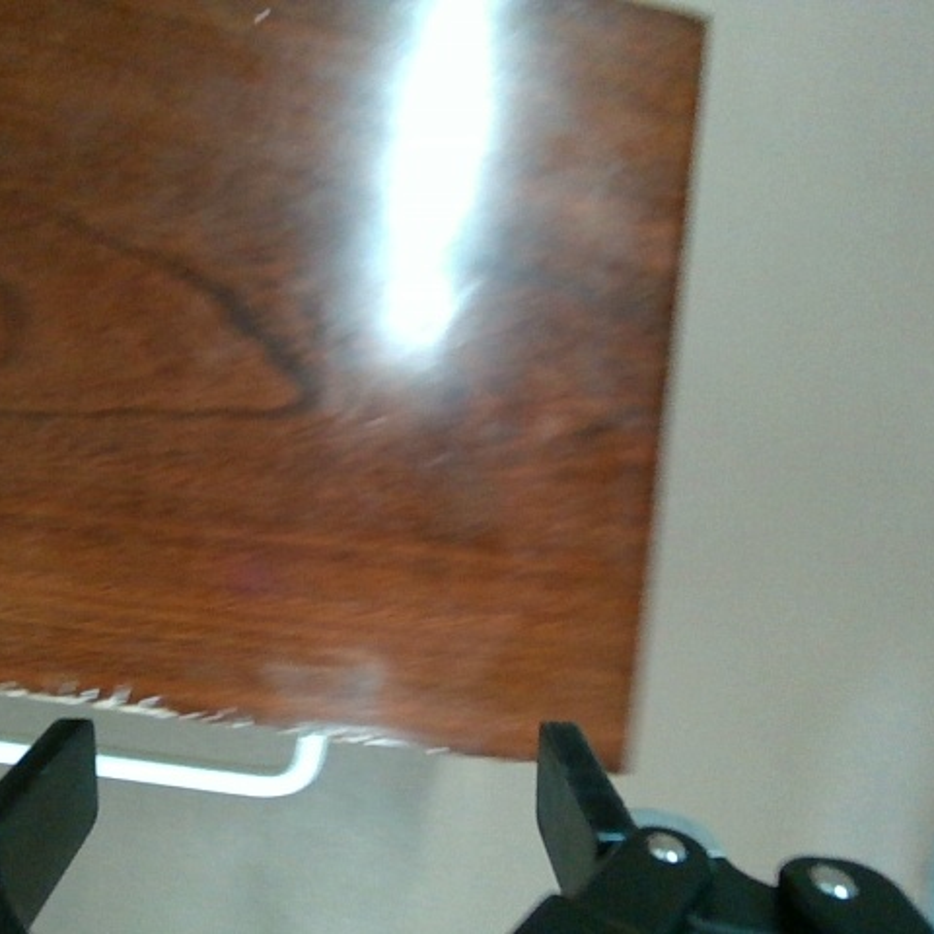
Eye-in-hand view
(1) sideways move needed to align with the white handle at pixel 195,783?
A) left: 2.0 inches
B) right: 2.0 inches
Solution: A) left: 2.0 inches
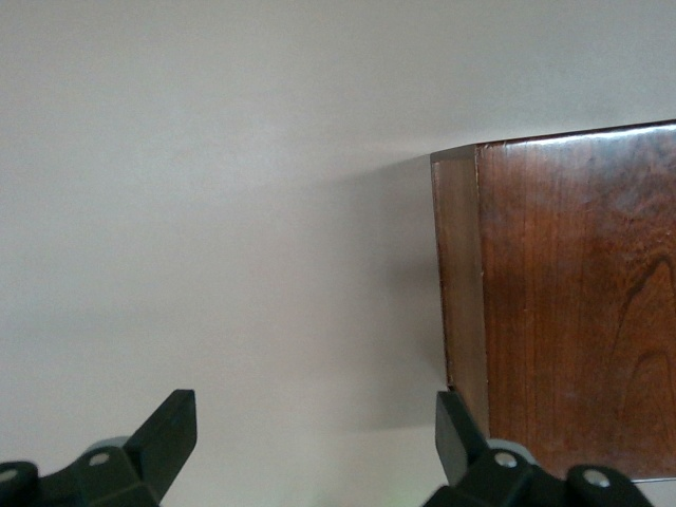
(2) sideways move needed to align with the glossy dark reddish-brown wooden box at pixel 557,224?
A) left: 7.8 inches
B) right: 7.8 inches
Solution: B) right: 7.8 inches
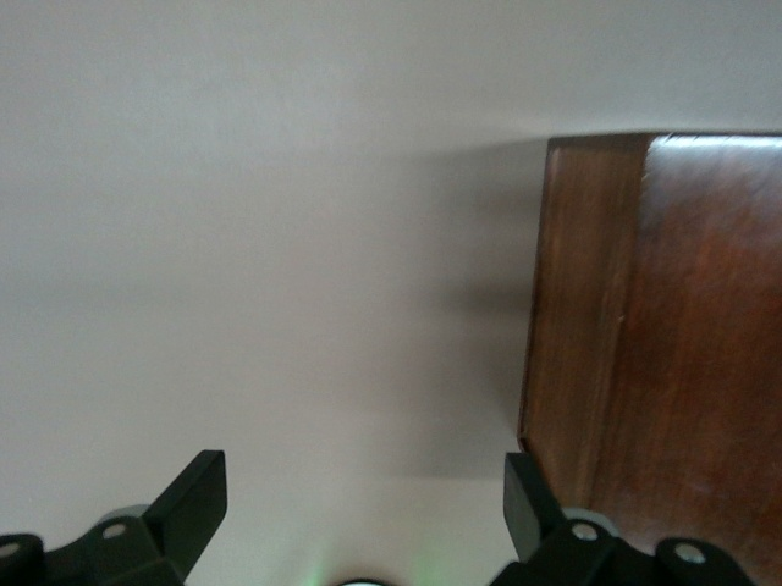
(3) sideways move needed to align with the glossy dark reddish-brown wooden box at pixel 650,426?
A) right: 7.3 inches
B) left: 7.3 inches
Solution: A) right: 7.3 inches
